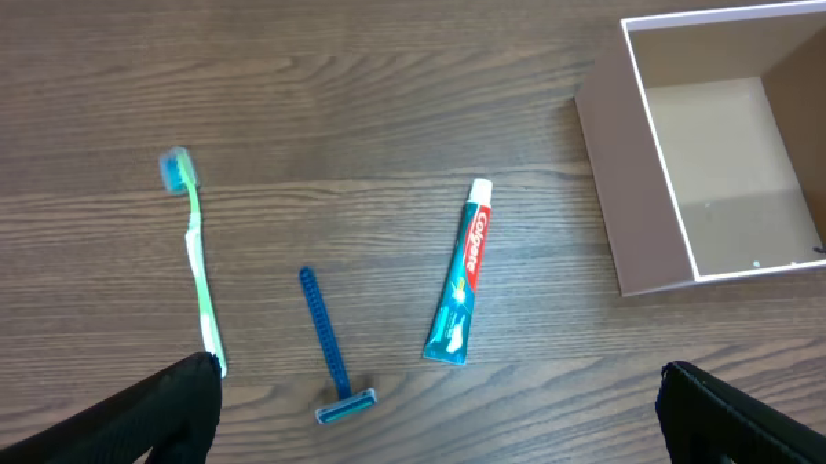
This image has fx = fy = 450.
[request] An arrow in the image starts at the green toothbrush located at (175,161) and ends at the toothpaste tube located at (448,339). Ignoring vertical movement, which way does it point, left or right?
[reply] right
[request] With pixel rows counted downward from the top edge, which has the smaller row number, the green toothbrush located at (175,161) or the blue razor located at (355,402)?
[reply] the green toothbrush
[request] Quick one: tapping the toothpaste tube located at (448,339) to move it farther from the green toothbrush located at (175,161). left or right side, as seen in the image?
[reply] left
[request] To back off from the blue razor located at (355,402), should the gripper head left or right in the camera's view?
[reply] right
